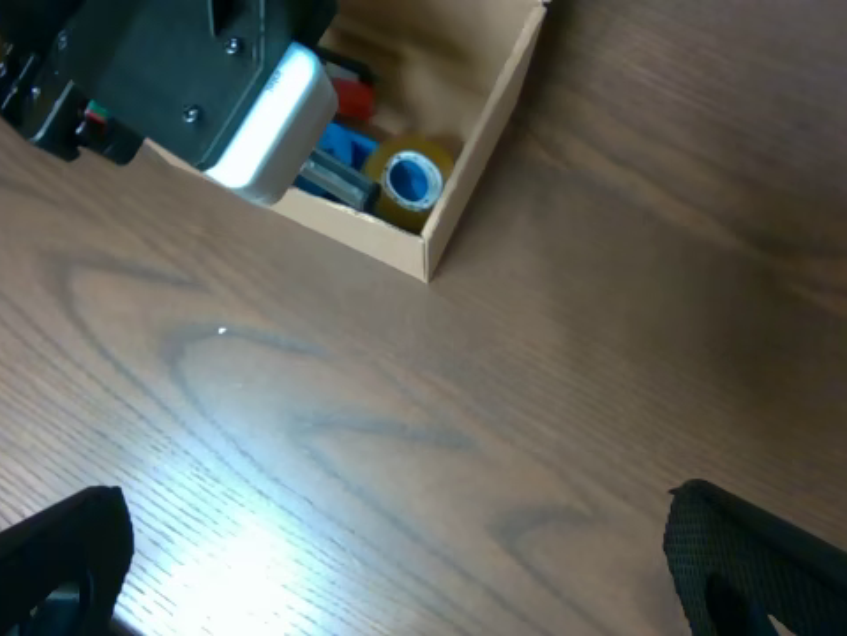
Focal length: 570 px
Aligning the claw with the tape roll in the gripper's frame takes 0.7 centimeters to the right and 1.1 centimeters up.
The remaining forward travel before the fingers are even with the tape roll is 27.0 centimeters.
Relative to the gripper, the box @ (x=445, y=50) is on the right.
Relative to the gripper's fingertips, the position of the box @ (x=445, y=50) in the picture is higher.
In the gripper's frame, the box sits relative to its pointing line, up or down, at 7.4 centimeters up.
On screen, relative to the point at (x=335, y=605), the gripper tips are higher.
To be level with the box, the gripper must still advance 31.0 centimeters.
